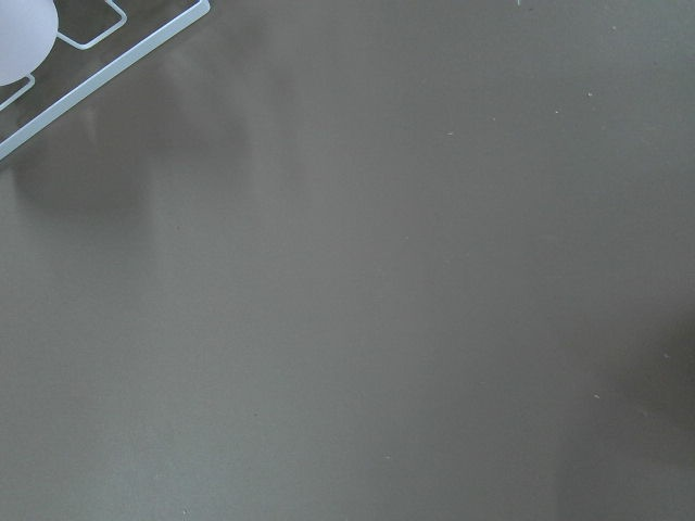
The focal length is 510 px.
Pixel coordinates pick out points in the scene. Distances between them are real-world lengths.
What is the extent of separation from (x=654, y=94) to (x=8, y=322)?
51.0 centimetres

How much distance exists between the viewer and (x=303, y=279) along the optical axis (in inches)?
14.69

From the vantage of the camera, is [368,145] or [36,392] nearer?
[368,145]

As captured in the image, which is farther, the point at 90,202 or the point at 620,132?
the point at 90,202

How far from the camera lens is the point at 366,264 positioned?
0.37 metres

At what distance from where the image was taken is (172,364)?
383mm

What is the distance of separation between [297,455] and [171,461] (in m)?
0.10

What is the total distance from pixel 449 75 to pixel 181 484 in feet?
1.19

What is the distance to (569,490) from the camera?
1.159 feet

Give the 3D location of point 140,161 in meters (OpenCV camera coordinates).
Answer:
(-0.159, -0.078, 0.386)

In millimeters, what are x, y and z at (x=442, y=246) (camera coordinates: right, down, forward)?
(68, -12, 363)

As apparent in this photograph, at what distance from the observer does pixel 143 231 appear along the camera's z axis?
15.19 inches

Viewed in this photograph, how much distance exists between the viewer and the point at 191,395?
381 millimetres

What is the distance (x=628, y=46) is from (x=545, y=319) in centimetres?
19.9

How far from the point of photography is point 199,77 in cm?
38.2

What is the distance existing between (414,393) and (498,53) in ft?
0.82

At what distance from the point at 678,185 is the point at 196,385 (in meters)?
0.37

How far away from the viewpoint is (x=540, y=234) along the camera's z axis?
35.6 cm

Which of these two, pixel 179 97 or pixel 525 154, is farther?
pixel 179 97

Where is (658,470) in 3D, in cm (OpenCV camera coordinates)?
(21.5, 14.3, 34.7)

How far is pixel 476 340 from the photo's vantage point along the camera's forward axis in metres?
0.36
